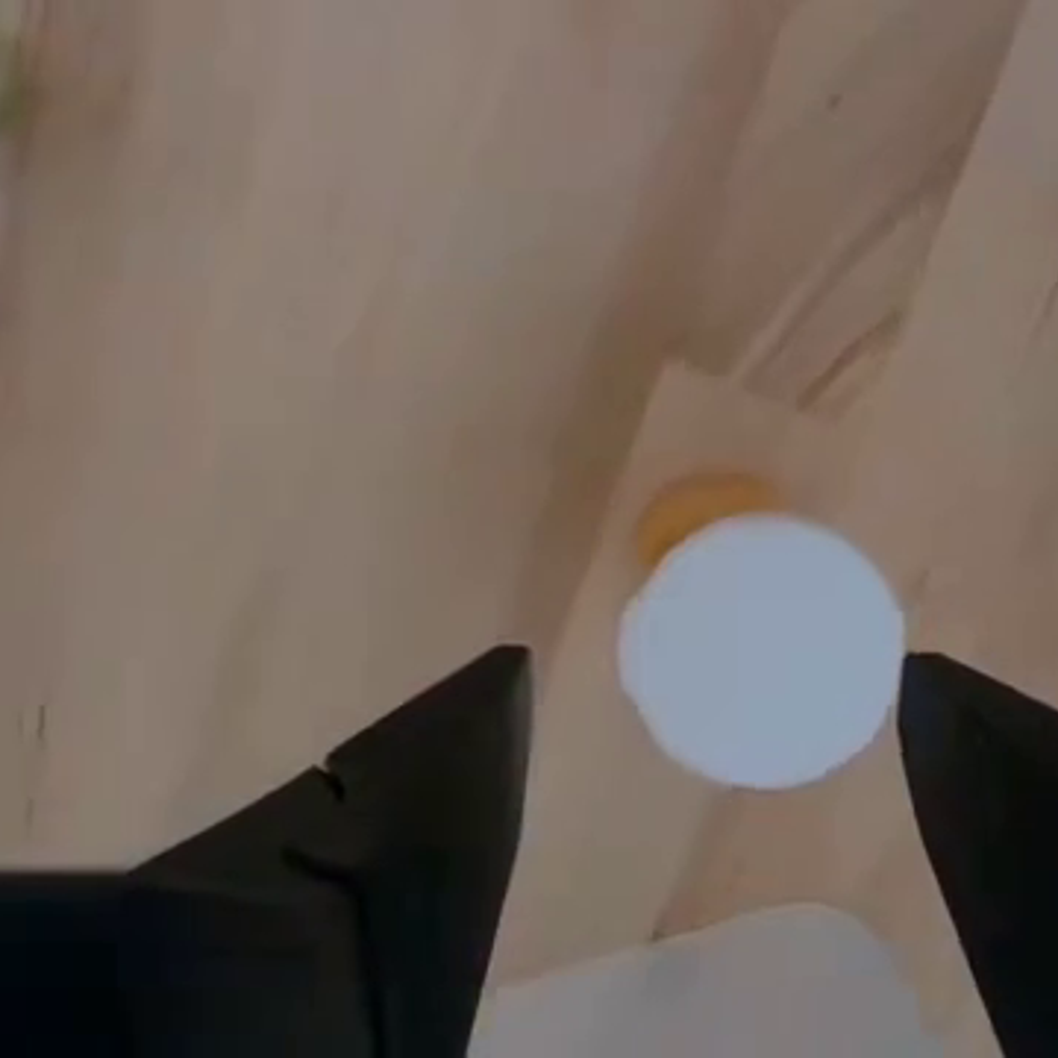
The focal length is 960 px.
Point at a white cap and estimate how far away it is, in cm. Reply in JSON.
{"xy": [765, 621], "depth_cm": 15.3}
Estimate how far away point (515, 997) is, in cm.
24.1
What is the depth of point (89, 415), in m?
0.206
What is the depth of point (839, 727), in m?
0.156
